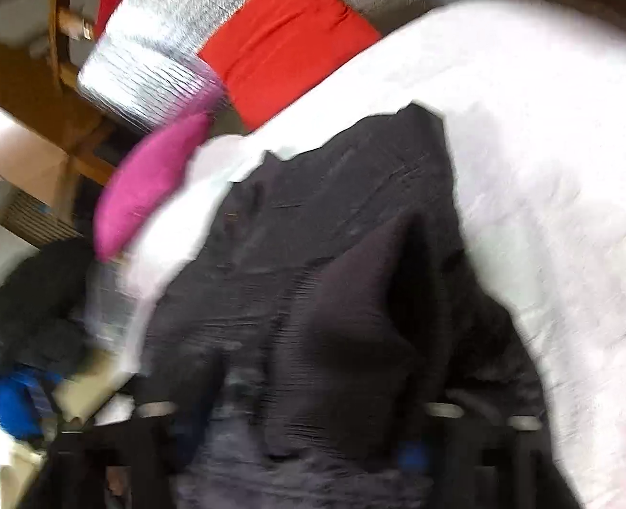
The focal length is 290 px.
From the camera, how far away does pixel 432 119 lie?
168 mm

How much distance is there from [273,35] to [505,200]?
655 millimetres

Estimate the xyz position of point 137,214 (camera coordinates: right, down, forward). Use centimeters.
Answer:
(-39.8, -9.7, 58.0)

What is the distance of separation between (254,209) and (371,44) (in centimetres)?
45.4

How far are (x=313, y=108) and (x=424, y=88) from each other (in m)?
0.22

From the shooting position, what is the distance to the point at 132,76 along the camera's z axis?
699 mm

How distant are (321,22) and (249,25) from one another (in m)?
0.21

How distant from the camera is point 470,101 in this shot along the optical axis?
20.7cm

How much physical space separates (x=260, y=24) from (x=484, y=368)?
78.5cm

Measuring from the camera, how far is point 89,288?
683 millimetres

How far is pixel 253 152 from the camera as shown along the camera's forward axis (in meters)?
0.53

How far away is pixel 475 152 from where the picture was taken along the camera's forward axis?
0.606 ft

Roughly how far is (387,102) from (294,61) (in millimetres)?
379

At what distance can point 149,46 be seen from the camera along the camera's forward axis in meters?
0.63

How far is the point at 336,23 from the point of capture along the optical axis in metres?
0.48

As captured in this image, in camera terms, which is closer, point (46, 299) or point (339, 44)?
point (339, 44)

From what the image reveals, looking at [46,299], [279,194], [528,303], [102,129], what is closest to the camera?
[528,303]

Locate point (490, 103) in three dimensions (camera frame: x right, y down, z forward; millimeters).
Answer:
(151, -129, 191)

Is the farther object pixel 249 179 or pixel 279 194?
pixel 249 179

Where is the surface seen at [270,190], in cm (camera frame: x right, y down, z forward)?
(-4.9, -7.5, 33.3)

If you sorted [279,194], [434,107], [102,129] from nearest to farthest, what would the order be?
[434,107] < [279,194] < [102,129]

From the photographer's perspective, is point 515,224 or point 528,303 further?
point 515,224

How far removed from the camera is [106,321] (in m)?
0.65
